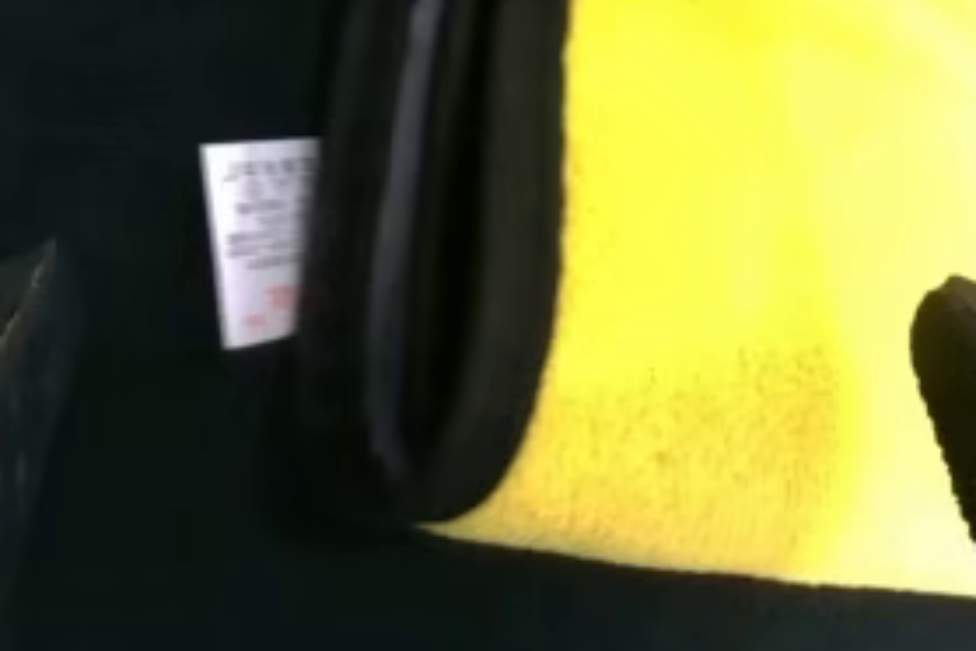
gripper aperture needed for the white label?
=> 1.1 cm
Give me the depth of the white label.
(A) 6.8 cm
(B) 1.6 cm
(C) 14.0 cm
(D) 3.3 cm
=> C
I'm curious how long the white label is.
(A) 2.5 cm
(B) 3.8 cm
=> A
